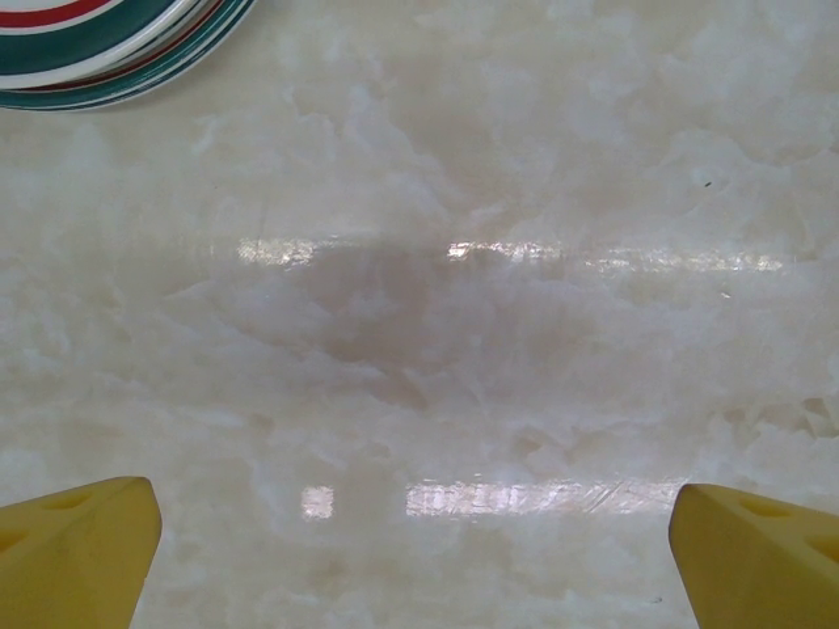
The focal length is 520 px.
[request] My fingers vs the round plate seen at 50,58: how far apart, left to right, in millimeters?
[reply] 118 millimeters to the left.
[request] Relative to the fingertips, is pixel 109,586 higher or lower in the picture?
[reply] Lower.
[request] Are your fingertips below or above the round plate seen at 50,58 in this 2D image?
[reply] Below.
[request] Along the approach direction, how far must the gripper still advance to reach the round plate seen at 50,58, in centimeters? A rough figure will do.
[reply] 11 centimeters.
